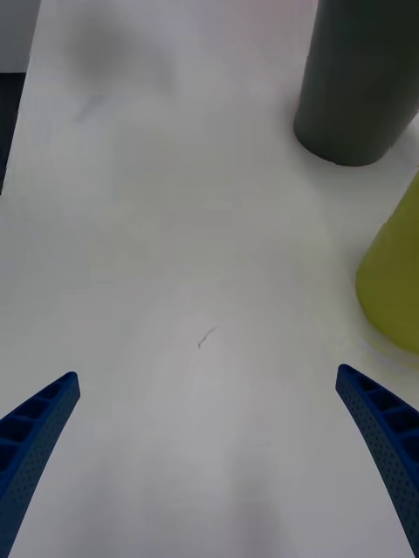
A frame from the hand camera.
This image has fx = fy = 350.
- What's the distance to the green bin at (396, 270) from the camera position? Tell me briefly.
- Approximately 32.9 centimetres.
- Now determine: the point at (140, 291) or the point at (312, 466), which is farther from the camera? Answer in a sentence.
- It's the point at (140, 291).
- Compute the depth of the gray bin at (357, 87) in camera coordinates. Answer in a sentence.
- I'd estimate 41.4 centimetres.
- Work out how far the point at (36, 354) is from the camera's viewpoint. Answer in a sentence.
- The depth is 34.3 centimetres.
